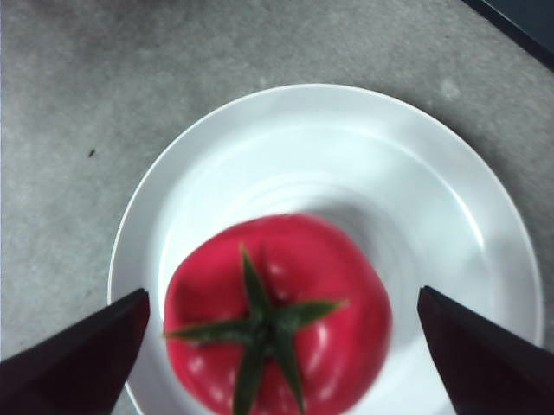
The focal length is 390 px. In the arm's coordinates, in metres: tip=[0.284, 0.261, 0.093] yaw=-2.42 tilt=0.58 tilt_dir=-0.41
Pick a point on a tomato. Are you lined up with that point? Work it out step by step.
Tomato: at (277, 314)
Where the gripper would land: (290, 298)
Offset right in the image ≈ -0.004 m
Offset up in the image ≈ -0.005 m
Image right, in the arm's axes = (cos(yaw), sin(yaw)) = (cos(-2.42), sin(-2.42)) = (-0.751, -0.661)
Image up, in the arm's axes = (-sin(yaw), cos(yaw)) = (0.661, -0.751)
Move = offset right × image right + offset up × image up = -0.004 × (-0.751, -0.661) + (-0.005) × (0.661, -0.751) = (0.000, 0.006) m
New position = tip + move = (0.284, 0.261) + (0.000, 0.006) = (0.284, 0.267) m
Distance to move = √(0.000² + 0.006²) = 0.006 m
Lined up (within 0.02 m)? 0.006 < 0.02, so yes
